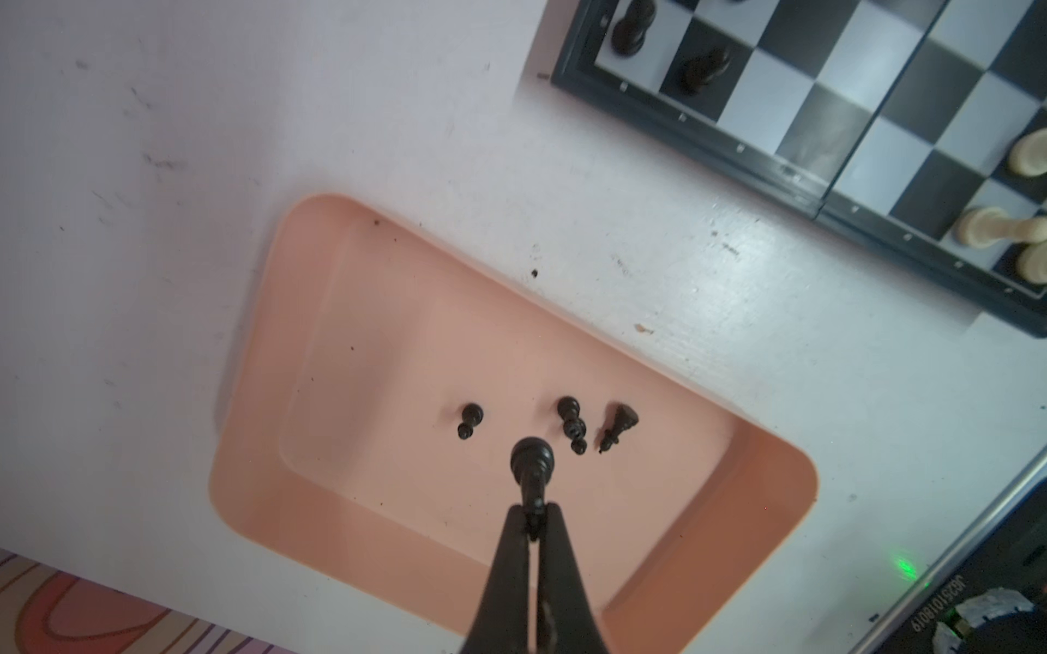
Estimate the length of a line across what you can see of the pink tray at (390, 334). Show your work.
Physical size ≈ 27.2 cm
Edges: (249, 341), (728, 597)
Size in the image = √((728 − 249)² + (597 − 341)²) = 543 px
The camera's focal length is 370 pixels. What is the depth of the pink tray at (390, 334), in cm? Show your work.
Depth = focal length × physical size ÷ size in the image = 370 × 27.2 ÷ 543 = 18.5 cm
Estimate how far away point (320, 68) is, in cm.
17.2
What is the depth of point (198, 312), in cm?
21.0
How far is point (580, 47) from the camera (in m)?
0.14
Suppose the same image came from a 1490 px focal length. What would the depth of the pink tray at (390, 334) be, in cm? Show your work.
Depth = focal length × physical size ÷ size in the image = 1490 × 27.2 ÷ 543 = 74.6 cm
